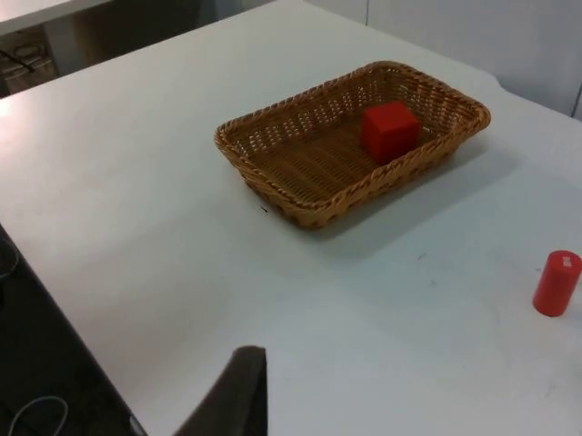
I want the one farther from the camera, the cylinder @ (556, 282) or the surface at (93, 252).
surface at (93, 252)

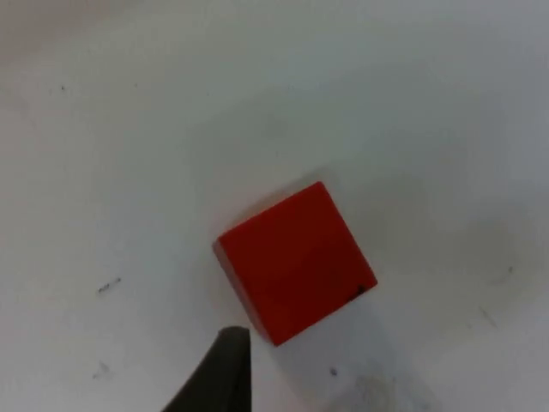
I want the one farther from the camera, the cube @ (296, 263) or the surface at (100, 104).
surface at (100, 104)

